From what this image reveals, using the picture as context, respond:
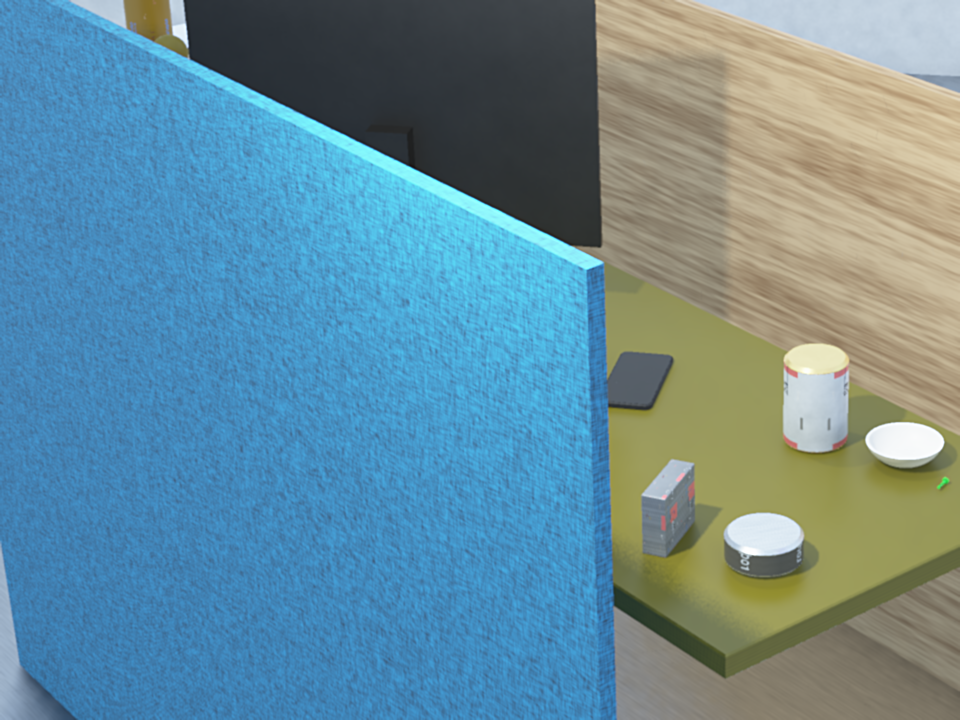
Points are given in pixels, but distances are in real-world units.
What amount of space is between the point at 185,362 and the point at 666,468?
619 millimetres

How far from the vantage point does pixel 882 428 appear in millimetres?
2836

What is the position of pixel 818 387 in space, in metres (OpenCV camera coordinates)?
(0.387, 0.031, 2.792)

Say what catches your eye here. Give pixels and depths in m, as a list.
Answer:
- box [668, 508]: 2.626 m
- bowl [904, 444]: 2.835 m

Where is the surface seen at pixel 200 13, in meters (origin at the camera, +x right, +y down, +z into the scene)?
(-0.352, -0.436, 3.076)

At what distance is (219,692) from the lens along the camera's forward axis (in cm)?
313.9

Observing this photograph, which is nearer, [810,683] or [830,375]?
[830,375]

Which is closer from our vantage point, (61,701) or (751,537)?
(751,537)

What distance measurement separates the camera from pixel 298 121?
252.6 cm

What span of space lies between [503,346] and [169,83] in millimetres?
629

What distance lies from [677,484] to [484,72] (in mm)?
646

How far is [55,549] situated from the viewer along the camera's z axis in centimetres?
347.5

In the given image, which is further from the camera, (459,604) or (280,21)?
(280,21)

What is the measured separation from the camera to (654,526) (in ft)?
8.637

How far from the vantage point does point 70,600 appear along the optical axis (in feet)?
11.441

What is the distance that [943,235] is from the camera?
3.307 m

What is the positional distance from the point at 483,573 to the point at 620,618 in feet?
4.405

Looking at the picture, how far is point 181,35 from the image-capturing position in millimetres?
4011
